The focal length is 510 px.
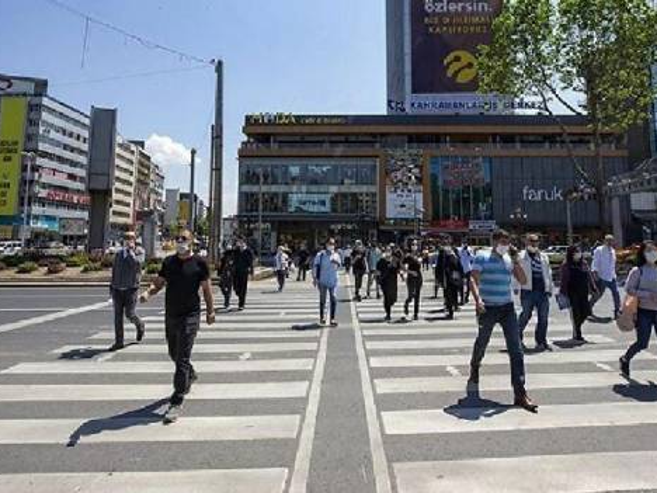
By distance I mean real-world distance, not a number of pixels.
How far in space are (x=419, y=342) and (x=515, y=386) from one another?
3.51m

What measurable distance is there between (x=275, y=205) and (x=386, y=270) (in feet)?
167

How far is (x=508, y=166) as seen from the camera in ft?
209

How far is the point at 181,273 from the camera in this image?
523 cm

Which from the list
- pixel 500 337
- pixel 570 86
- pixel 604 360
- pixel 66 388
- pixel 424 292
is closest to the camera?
pixel 66 388

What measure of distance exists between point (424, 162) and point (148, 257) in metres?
44.5

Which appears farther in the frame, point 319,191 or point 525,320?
point 319,191

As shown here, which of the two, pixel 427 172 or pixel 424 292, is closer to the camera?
pixel 424 292

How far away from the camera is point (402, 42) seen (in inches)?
2738

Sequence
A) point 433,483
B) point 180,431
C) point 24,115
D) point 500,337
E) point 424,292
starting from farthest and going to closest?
point 24,115 → point 424,292 → point 500,337 → point 180,431 → point 433,483

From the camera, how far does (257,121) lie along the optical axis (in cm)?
6601

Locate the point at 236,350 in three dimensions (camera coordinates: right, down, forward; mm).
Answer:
(-1441, 1627, 8008)

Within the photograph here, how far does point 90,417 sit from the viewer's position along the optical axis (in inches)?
192

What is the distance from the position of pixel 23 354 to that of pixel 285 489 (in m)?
6.12

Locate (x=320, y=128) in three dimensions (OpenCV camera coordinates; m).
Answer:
(-0.99, -15.19, 65.87)

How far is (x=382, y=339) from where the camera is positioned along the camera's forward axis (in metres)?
8.97

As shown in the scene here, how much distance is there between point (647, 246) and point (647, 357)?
200 cm

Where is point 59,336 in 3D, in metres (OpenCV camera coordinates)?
(-4.88, 1.63, 9.26)

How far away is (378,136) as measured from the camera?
217 feet

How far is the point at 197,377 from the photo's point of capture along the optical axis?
630 cm

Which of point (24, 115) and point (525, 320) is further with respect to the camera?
point (24, 115)

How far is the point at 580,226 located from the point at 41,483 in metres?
68.7

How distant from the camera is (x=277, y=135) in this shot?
218 ft
